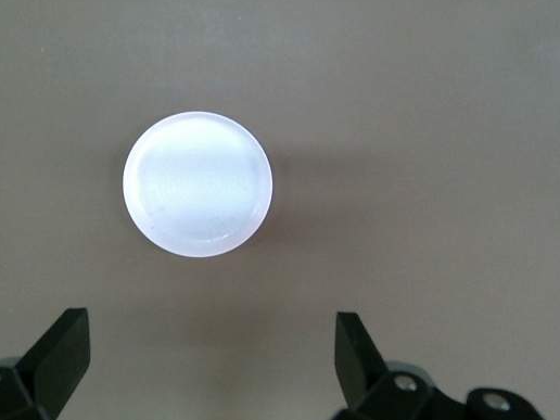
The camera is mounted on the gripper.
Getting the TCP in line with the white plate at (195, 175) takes 47 mm to the left and 8 mm up.
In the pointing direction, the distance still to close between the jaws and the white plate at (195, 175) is 379 mm.
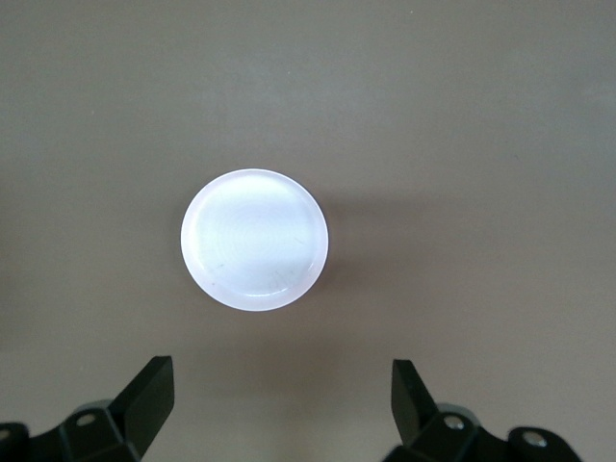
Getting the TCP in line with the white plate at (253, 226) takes 60 mm to the left and 30 mm up.
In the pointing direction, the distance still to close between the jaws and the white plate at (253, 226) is 328 mm.
